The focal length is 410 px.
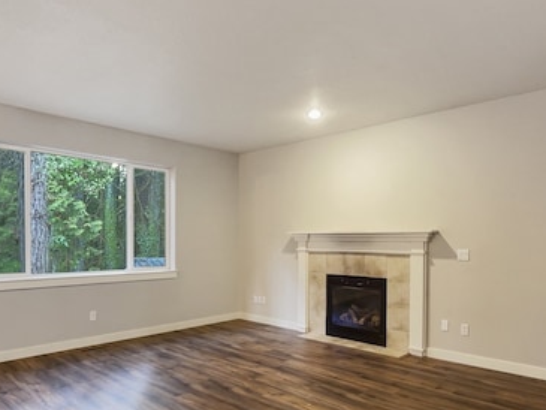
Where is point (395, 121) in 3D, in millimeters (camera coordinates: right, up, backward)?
(1458, 972, -4889)

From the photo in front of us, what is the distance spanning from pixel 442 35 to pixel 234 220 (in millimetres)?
4454

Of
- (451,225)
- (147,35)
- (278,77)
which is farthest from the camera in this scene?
(451,225)

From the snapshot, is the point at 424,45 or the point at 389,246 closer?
the point at 424,45

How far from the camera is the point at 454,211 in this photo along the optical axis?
4.34 meters

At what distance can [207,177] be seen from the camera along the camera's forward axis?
629cm

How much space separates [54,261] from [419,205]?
425 centimetres

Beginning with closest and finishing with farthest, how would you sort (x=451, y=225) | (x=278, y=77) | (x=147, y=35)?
1. (x=147, y=35)
2. (x=278, y=77)
3. (x=451, y=225)

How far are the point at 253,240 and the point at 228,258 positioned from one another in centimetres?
51

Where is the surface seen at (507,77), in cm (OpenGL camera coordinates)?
(202, 109, -354)

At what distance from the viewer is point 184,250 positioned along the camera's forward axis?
5.93 meters

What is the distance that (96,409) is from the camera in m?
3.04

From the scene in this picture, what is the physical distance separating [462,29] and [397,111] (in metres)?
1.80

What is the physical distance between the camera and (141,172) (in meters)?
5.70

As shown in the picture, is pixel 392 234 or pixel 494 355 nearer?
pixel 494 355

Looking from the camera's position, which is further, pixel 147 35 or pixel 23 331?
pixel 23 331

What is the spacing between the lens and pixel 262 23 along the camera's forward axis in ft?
8.87

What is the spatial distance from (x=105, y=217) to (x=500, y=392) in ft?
15.5

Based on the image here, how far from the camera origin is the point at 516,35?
9.26ft

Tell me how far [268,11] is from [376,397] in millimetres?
2963

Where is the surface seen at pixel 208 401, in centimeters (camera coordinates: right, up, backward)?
(-51, -156, -318)

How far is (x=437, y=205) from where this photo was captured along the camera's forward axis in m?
4.47

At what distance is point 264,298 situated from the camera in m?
6.22
